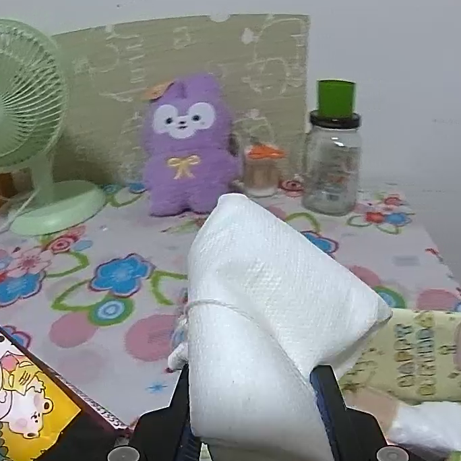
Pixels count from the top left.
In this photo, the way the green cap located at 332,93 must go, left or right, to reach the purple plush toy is left.
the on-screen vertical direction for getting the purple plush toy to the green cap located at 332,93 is up
